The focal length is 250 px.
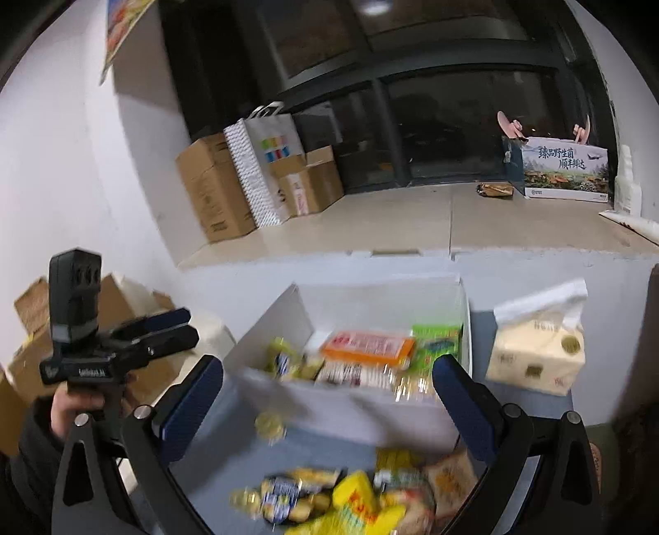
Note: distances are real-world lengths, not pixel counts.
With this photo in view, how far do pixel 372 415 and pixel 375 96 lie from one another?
944 millimetres

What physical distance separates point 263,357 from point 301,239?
344mm

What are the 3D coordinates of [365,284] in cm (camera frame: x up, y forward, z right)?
(0.0, 39.0, 6.3)

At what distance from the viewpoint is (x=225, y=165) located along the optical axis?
75.6 centimetres

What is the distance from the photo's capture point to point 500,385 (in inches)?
10.41

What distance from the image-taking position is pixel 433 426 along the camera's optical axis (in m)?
0.195

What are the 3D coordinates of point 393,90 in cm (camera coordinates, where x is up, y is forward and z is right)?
(68.6, 67.5, 24.3)

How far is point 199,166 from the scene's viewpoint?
2.458 ft

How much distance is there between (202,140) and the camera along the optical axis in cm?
67.8

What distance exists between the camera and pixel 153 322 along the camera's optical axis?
0.753 feet

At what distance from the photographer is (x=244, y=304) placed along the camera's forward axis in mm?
739

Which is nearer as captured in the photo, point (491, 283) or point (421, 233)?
point (491, 283)

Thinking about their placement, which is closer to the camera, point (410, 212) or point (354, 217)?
point (410, 212)

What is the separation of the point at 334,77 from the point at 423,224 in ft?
2.263

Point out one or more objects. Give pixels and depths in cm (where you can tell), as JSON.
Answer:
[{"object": "tissue pack", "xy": [535, 353], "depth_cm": 21.1}, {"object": "paper bag", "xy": [268, 161], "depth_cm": 79.4}, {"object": "orange pack", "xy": [368, 348], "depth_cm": 33.1}, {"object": "white open box", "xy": [370, 300], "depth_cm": 39.9}, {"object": "printed carton", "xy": [564, 168]}, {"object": "green pack", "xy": [436, 343], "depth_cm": 33.4}]

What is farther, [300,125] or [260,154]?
[300,125]

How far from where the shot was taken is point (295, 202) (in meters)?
0.837

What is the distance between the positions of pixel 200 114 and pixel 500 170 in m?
1.280
